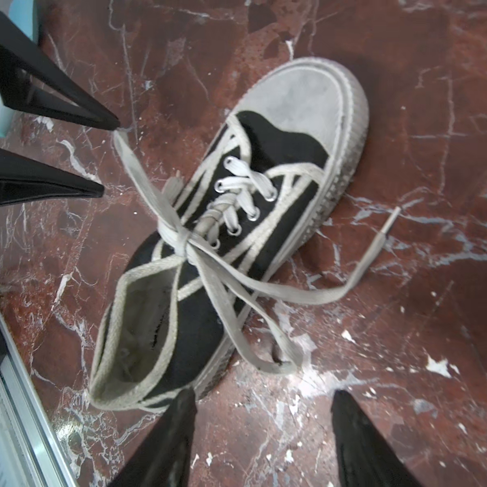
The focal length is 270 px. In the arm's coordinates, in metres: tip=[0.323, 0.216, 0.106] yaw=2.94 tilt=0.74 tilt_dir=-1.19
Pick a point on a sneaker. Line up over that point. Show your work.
Sneaker: pixel (268, 183)
Where the gripper would land: (323, 344)
Offset right in the image ≈ -0.019 m
Offset up in the image ≈ 0.093 m
Image right, in the arm's axes = (cos(yaw), sin(yaw)) = (cos(2.94), sin(2.94)) = (-0.980, 0.200)
Image up, in the arm's axes = (-sin(yaw), cos(yaw)) = (-0.200, -0.980)
Move = offset right * image right + offset up * image up = -0.019 * (-0.980, 0.200) + 0.093 * (-0.200, -0.980) = (0.000, -0.095) m
New position = tip + move = (0.323, 0.216) + (0.000, -0.095) = (0.323, 0.121) m
Distance to move = sqrt(0.000^2 + (-0.095)^2) = 0.095 m
Already lined up (within 0.02 m)? 0.095 >= 0.02, so no
